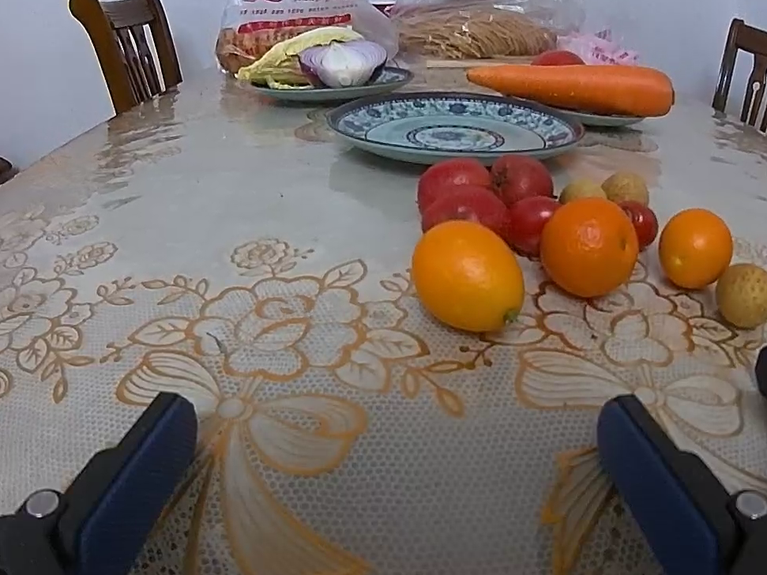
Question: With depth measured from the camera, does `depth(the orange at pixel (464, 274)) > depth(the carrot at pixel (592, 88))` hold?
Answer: no

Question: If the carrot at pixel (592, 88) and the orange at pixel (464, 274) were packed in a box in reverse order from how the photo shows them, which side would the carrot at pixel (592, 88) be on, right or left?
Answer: left

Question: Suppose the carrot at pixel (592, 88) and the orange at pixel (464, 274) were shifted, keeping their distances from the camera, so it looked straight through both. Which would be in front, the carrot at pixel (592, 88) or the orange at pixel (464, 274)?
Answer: the orange

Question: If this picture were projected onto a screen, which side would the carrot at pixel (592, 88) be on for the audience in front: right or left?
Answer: right

